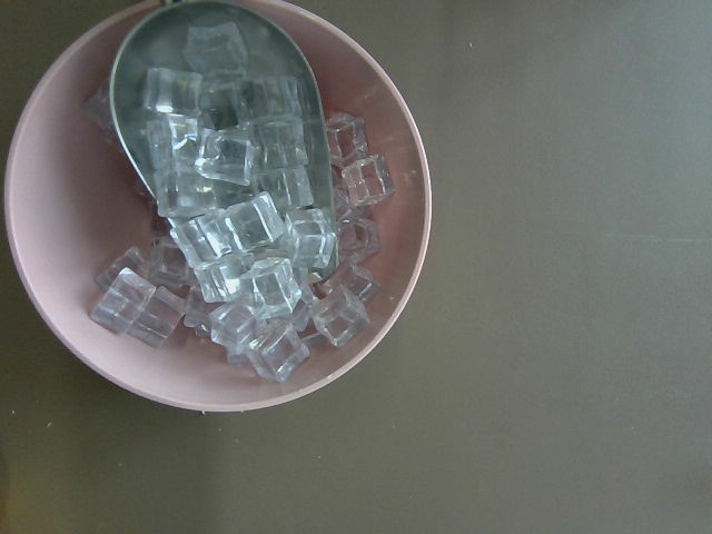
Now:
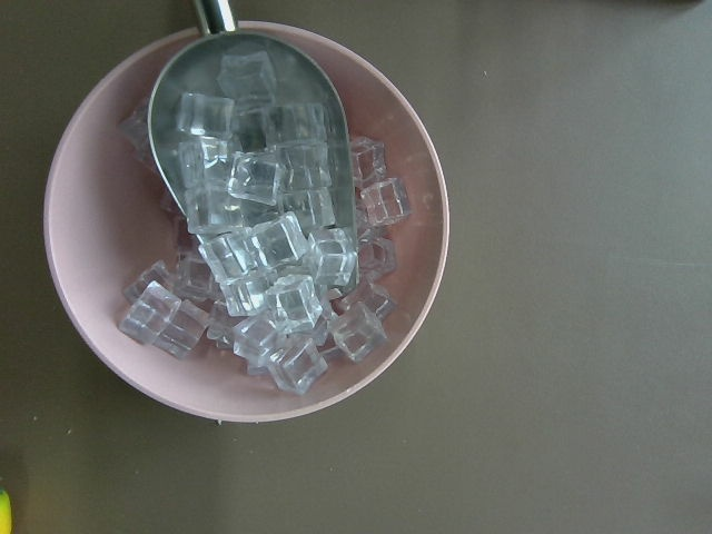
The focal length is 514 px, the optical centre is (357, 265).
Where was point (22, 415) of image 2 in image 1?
[0, 409]
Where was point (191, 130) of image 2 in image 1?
[158, 108]
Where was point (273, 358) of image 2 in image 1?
[252, 345]
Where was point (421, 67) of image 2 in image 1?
[403, 40]
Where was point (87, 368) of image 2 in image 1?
[65, 360]
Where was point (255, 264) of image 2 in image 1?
[229, 247]
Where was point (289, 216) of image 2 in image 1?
[264, 196]
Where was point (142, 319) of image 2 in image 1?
[115, 308]
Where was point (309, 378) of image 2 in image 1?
[291, 365]
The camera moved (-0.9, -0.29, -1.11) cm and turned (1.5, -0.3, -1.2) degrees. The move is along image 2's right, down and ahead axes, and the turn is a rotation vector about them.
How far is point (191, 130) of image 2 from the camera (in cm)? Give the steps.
Match in image 1: (158, 108)
Lens distortion: small
Corrected for the turn = (158, 108) rotated by (-1.5, 0.3, 1.2) degrees = (166, 119)
Parallax in x = 166 - 191 = -25 px
Pixels from centre = 166 - 357 = -191 px
Depth = (focal length * move right - pixels from centre * move ahead) / parallax = (514 * (-0.9) - (-191) * (-1.11)) / (-25) = (-462.6 - 212.01) / (-25) = -674.61 / (-25) = 27.0 cm
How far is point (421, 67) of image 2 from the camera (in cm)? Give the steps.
Match in image 1: (403, 40)
Lens distortion: small
Corrected for the turn = (403, 40) rotated by (-1.5, 0.3, 1.2) degrees = (410, 57)
Parallax in x = 410 - 421 = -11 px
Pixels from centre = 410 - 357 = 53 px
Depth = (focal length * move right - pixels from centre * move ahead) / parallax = (514 * (-0.9) - 53 * (-1.11)) / (-11) = (-462.6 - (-58.83)) / (-11) = -403.77 / (-11) = 36.7 cm
